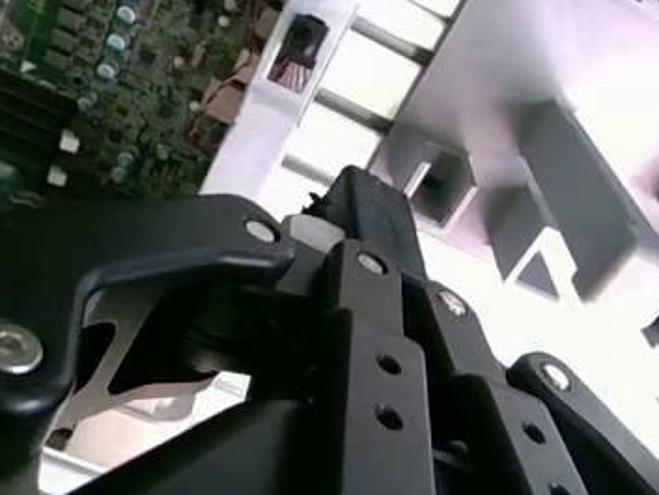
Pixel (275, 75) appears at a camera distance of 193 millimetres.
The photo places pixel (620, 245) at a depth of 252 millimetres.
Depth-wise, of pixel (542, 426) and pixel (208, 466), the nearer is pixel (208, 466).
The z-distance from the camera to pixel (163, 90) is 350 millimetres.
